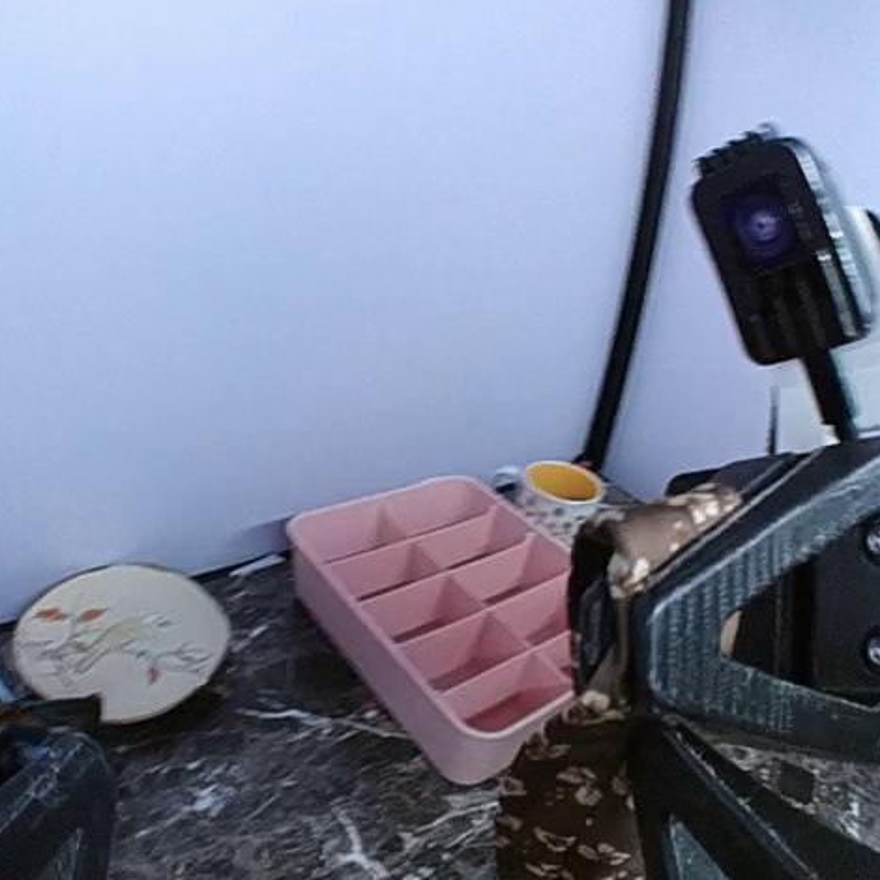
In gripper coordinates, the vertical delta from the gripper's pointing axis to the fabric at 566,809 is 6 millimeters down.
From the lens, the fabric at 566,809 is about 89 millimeters away.
The off-center distance of the fabric at 566,809 from the gripper centerline is 31 millimeters to the right.
